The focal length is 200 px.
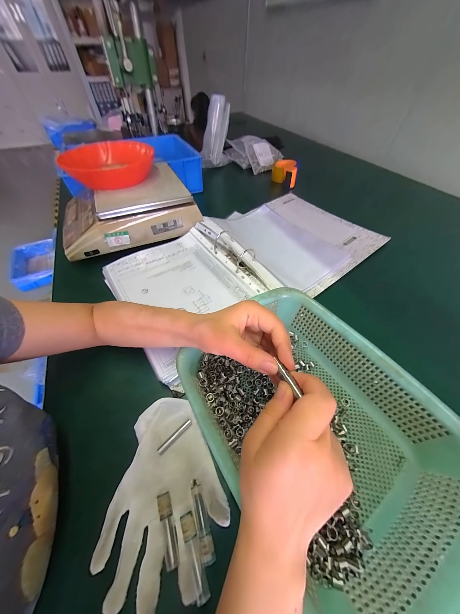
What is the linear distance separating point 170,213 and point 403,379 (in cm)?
50.6

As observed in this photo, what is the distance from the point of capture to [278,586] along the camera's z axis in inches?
4.96

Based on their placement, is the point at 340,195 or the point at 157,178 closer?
the point at 157,178

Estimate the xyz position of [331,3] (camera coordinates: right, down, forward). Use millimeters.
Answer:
(592, -1773, 1167)

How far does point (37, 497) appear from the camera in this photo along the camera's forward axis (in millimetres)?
181

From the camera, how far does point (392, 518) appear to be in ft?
0.671

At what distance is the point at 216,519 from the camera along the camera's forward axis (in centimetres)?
21.2

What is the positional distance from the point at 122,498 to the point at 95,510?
0.041 m

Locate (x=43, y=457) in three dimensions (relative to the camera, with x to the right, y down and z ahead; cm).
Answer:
(-18.3, 14.8, 19.6)

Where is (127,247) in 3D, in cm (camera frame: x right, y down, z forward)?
(-24.0, -14.0, 46.8)

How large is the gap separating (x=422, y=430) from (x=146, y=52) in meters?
1.258

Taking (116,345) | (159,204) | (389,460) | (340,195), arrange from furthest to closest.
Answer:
(340,195), (159,204), (116,345), (389,460)

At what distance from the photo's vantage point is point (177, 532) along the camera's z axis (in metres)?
0.208

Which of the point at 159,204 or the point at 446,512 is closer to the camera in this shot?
the point at 446,512

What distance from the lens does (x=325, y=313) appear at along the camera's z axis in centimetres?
29.2

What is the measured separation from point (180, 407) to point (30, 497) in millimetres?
150

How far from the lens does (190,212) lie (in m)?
0.478

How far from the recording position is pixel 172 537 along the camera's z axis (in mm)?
203

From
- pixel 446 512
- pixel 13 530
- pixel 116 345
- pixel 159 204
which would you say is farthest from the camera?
pixel 159 204

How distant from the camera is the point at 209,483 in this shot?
0.230m

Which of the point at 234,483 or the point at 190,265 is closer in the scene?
the point at 234,483

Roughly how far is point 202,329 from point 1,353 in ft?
0.685

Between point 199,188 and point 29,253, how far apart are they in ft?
4.644
